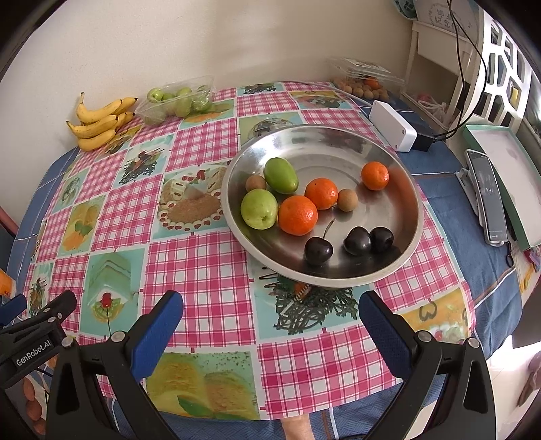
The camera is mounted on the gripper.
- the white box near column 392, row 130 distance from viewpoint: 11.0 inches
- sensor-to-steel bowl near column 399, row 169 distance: 8.7 inches
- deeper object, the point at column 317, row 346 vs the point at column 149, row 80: the point at column 149, row 80
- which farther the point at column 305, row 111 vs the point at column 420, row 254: the point at column 305, row 111
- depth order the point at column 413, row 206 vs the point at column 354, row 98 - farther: the point at column 354, row 98
